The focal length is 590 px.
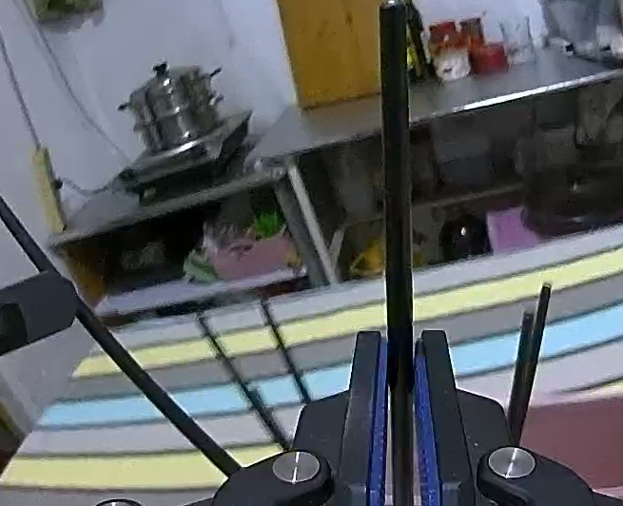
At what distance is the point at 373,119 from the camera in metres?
1.380

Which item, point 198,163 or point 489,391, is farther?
point 198,163

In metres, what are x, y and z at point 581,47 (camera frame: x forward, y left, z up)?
(1.335, -0.692, 0.531)

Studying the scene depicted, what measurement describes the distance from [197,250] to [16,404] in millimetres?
689

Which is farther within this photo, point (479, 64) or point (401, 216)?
point (479, 64)

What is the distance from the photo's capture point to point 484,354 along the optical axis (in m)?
0.531

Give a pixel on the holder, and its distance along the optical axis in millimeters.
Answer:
[598, 441], 259 millimeters

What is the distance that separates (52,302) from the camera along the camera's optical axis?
0.549 feet

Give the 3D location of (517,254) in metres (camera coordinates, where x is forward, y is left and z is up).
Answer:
(0.661, -0.242, -0.004)

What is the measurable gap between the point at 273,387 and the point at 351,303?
0.149 metres

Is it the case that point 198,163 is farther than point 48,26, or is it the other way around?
point 48,26

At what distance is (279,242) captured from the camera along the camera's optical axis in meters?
1.469

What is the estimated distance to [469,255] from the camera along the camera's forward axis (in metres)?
1.720

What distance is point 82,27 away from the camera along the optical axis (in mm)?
1769

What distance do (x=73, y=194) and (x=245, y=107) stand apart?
0.608m

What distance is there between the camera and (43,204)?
156.0 cm

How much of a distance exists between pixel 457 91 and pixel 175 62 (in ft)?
3.064

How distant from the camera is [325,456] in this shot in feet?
0.287

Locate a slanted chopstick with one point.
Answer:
(140, 378)
